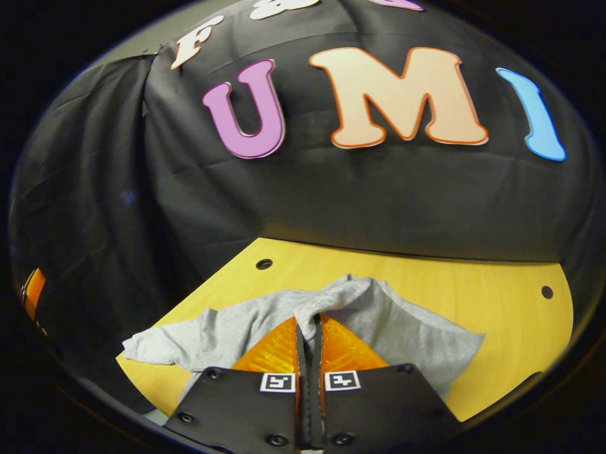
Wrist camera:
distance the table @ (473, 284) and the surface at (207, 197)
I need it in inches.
35.5 inches

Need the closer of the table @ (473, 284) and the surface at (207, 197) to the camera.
the table @ (473, 284)

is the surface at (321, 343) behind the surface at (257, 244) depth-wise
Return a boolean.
false

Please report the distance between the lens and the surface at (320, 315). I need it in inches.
5.1 inches

